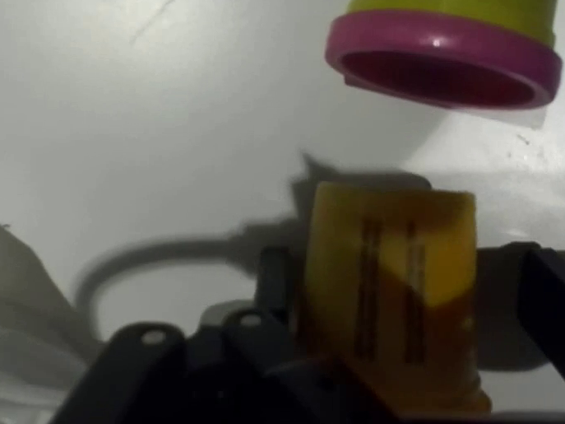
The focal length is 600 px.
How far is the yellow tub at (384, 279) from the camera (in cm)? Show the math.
Real span: about 4.0 cm
Opposite edges: (303, 299), (473, 299)
Apparent span = 473 - 303 = 170 px
Distance from the camera = focal length * real span / apparent span = 600 * 4.0 / 170 = 14.1 cm
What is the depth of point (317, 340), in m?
0.140
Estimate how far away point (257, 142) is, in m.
0.163
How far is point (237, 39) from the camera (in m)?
0.159
